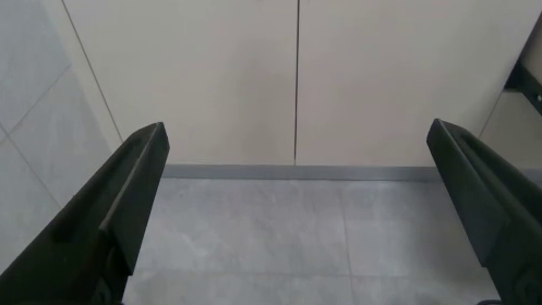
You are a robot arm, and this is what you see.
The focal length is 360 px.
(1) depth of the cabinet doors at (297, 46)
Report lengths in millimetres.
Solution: 652 mm
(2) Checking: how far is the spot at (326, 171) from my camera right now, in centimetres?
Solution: 99.9 cm
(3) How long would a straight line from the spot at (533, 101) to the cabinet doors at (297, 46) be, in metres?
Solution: 0.439 m
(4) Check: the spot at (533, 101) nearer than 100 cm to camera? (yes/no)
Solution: yes
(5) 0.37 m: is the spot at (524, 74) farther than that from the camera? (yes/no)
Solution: yes
